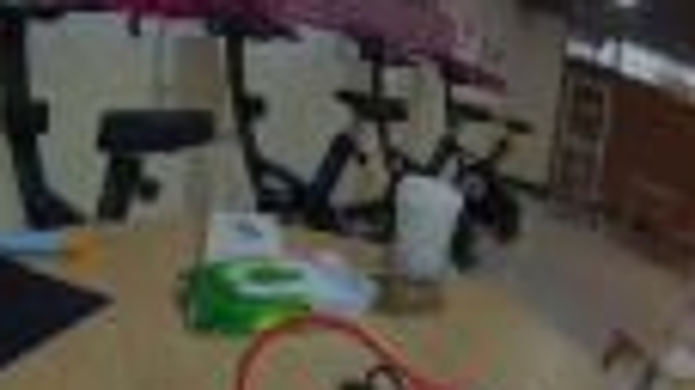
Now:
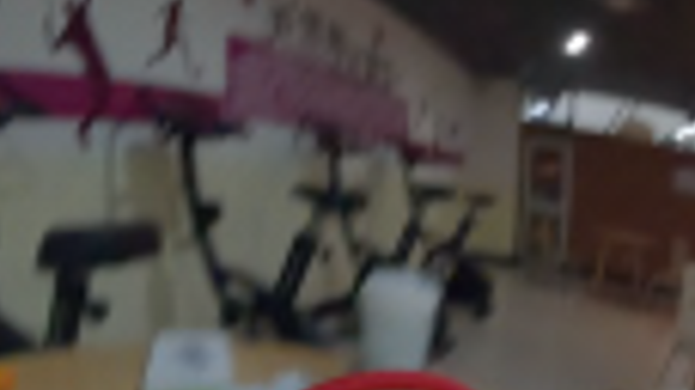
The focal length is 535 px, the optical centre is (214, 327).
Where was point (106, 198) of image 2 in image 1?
[153, 88]
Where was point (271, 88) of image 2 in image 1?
out of view
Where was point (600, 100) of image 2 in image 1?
[645, 54]
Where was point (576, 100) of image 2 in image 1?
[621, 48]
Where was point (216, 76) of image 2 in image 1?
out of view
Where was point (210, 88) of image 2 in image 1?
out of view
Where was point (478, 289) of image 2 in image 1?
[507, 212]
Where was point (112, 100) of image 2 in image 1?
out of view
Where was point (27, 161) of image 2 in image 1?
[78, 49]
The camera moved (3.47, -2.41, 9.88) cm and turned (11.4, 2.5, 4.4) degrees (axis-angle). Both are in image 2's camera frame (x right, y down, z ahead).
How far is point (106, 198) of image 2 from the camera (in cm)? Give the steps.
Match in image 1: (153, 88)
Lens distortion: too large to triangulate
Estimated depth ≈ 231.8 cm
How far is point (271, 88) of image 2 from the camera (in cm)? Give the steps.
Match in image 1: out of view, so can't triangulate
Estimated depth ≈ 298.5 cm
